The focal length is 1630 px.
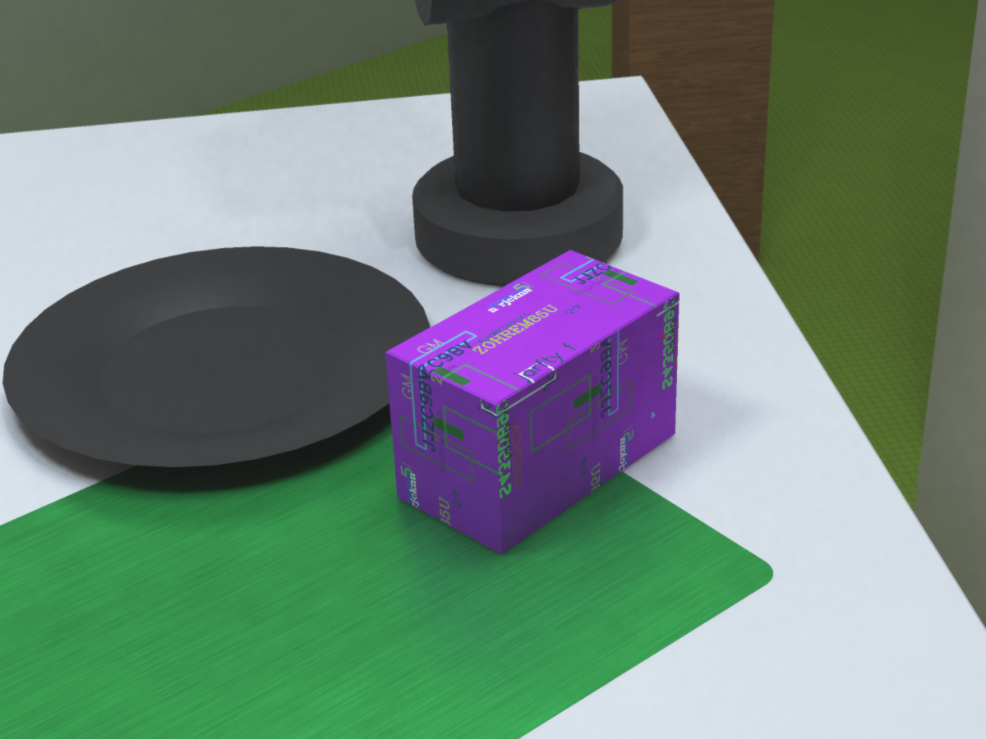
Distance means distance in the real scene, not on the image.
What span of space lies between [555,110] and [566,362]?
233 millimetres

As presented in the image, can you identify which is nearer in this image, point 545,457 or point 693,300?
point 545,457

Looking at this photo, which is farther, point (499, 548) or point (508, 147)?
point (508, 147)

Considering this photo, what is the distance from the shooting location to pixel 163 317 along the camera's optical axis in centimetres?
86.3

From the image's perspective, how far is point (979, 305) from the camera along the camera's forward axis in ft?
4.005

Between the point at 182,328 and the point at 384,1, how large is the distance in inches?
112.51

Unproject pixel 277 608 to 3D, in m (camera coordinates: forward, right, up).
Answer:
(0.665, -0.088, -0.098)

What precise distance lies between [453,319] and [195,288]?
225 millimetres

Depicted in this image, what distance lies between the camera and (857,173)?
9.985ft

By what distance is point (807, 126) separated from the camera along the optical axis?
323.3cm

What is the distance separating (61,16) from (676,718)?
2777 millimetres

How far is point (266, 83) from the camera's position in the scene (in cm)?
347.8

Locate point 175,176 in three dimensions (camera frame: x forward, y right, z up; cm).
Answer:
(102.6, -20.0, 12.1)

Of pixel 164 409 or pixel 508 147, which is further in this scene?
pixel 508 147

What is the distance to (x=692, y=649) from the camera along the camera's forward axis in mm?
636

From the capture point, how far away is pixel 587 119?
1080 millimetres

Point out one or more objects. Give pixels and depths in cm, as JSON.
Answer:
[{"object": "box", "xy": [533, 397], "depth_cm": 66.6}]

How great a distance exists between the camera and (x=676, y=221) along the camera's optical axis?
0.950 metres
